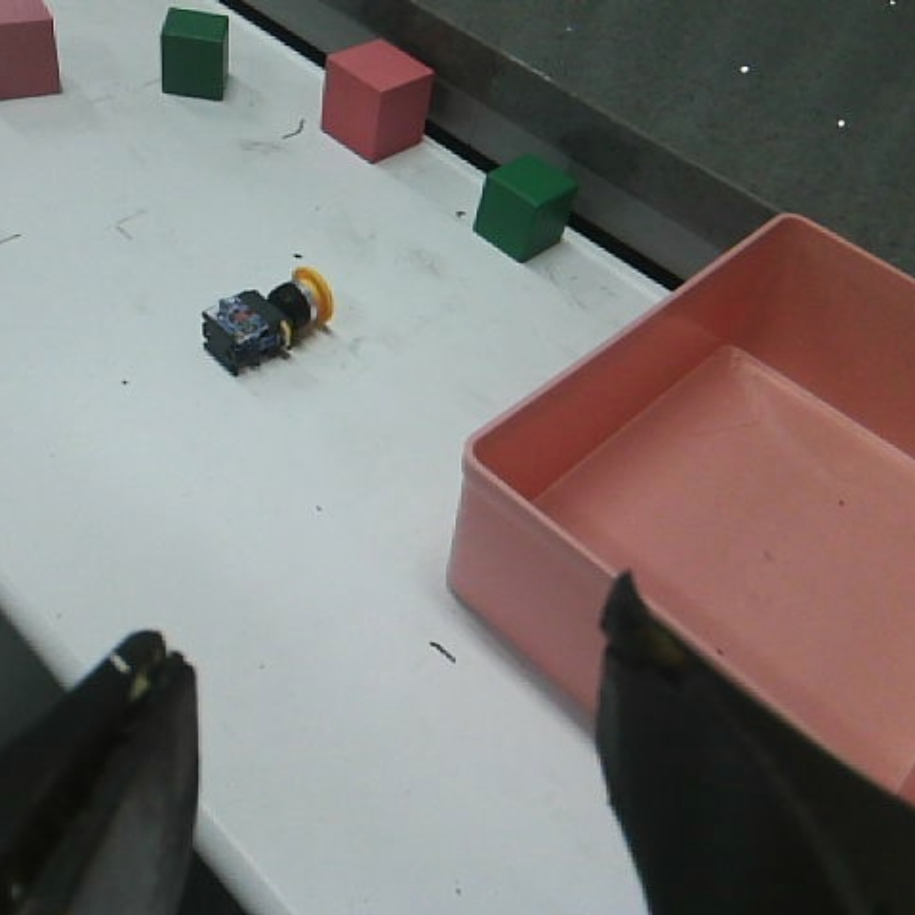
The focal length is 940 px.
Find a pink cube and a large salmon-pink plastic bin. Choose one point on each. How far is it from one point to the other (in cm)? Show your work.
Pink cube: pixel (376, 90), depth: about 68.8 cm
Large salmon-pink plastic bin: pixel (771, 448), depth: about 57.1 cm
Difference in the image plane: about 35.3 cm
Depth difference = 68.8 - 57.1 = 11.7 cm
Straight-line distance = sqrt(difference in the image plane^2 + depth difference^2) = sqrt(35.3^2 + 11.7^2) = 37.2 cm
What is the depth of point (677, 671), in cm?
9.5
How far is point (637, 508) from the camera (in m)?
0.524
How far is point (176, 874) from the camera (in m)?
0.107
